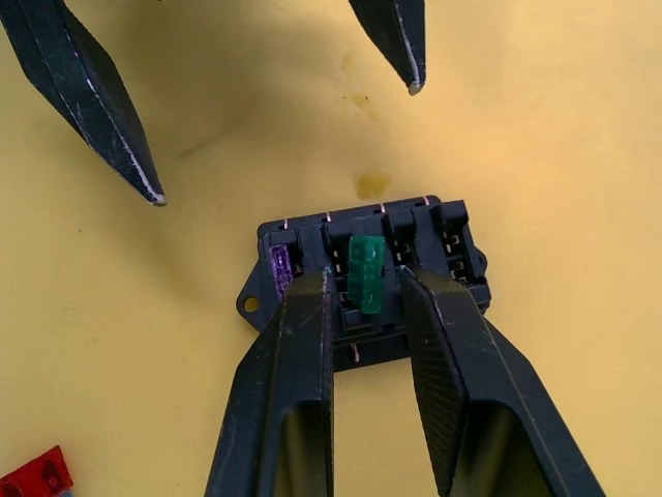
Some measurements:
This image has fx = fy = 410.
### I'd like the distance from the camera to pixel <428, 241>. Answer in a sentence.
Along the camera's viewing axis, pixel <428, 241> is 4.7 inches out.

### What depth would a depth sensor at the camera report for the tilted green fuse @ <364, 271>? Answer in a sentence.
The range from the camera to the tilted green fuse @ <364, 271> is 4.3 inches.

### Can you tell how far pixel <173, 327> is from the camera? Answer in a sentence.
The camera is separated from pixel <173, 327> by 5.1 inches.

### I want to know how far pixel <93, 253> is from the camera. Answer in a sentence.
The range from the camera to pixel <93, 253> is 5.2 inches.

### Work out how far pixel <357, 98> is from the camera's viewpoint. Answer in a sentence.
The camera sees pixel <357, 98> at a depth of 6.2 inches.

